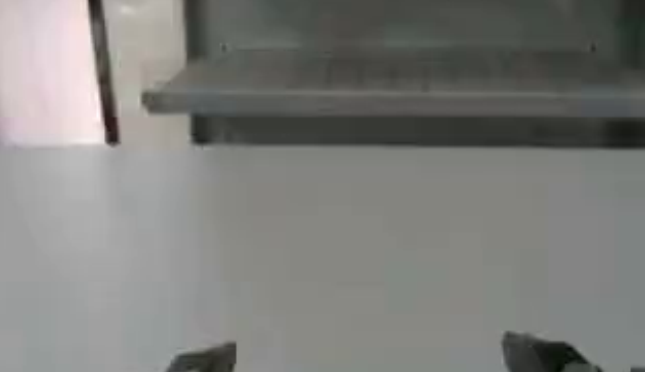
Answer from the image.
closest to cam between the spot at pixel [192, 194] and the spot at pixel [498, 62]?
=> Checking the spot at pixel [192, 194] against the spot at pixel [498, 62], the one with less depth is the spot at pixel [192, 194].
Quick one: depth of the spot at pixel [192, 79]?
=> The spot at pixel [192, 79] lies at roughly 1.249 meters from the camera.
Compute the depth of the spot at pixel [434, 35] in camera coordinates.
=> The range from the camera to the spot at pixel [434, 35] is 1.464 meters.
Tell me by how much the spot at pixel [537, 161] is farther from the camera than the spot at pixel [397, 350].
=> Along the optical axis, the spot at pixel [537, 161] is offset behind the spot at pixel [397, 350] by 0.265 meters.
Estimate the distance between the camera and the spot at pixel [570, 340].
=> Seen from the camera, the spot at pixel [570, 340] lies at a depth of 0.304 meters.
